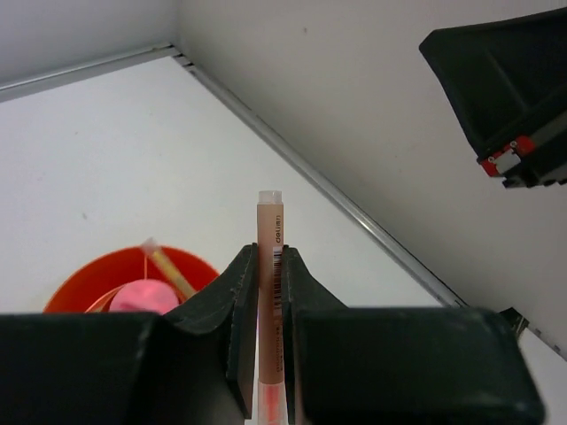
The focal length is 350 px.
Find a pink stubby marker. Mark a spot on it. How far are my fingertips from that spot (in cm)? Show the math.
Where the fingertips would meet: at (271, 256), depth ~ 14.9 cm
Pink stubby marker: at (144, 294), depth ~ 21.7 cm
Forward = object depth - fingertip depth = 21.7 - 14.9 = 6.8 cm
Right of the fingertips ~ -8.3 cm
Down from the fingertips ~ 3.3 cm
Straight-line distance = sqrt(forward**2 + right**2 + down**2) = sqrt(6.8**2 + (-8.3)**2 + 3.3**2) = 11.2 cm
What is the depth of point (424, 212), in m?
0.49
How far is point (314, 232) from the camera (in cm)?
47.4
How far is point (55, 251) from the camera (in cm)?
36.8
